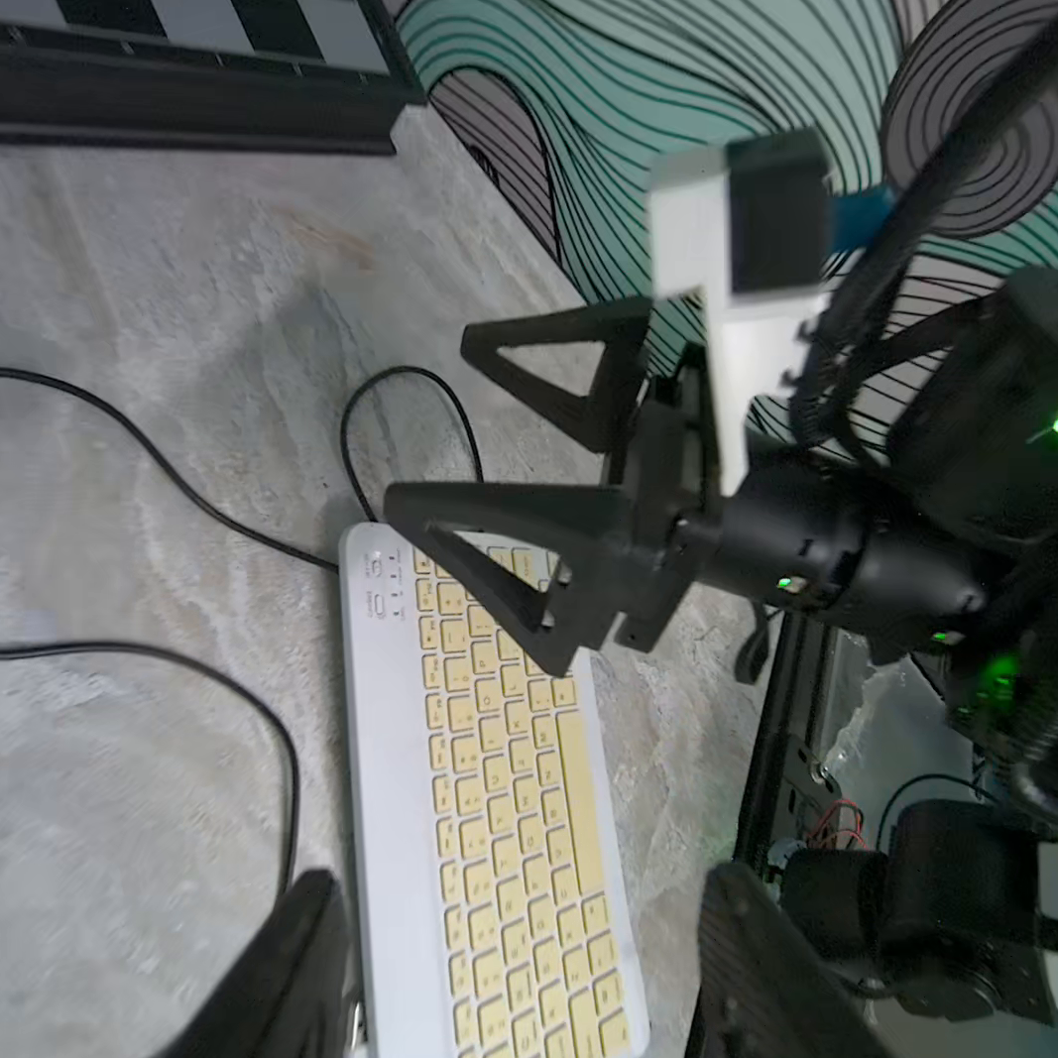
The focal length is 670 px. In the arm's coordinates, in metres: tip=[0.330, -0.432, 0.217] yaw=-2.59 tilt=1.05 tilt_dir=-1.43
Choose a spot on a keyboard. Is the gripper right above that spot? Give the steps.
Keyboard: pixel (496, 913)
Where the gripper would land: (209, 877)
Offset right in the image ≈ 0.128 m
Offset up in the image ≈ -0.015 m
Image right, in the arm's axes = (cos(yaw), sin(yaw)) = (cos(-2.59), sin(-2.59)) = (-0.852, -0.524)
Image up, in the arm's axes = (-sin(yaw), cos(yaw)) = (0.524, -0.852)
Move = offset right × image right + offset up × image up = 0.128 × (-0.852, -0.524) + (-0.015) × (0.524, -0.852) = (-0.117, -0.054) m
Target = tip + move = (0.330, -0.432) + (-0.117, -0.054) = (0.213, -0.486) m
Distance to move = √((-0.117)² + (-0.054)²) = 0.129 m
Lined up (within 0.02 m)? 0.129 ≥ 0.02, so no
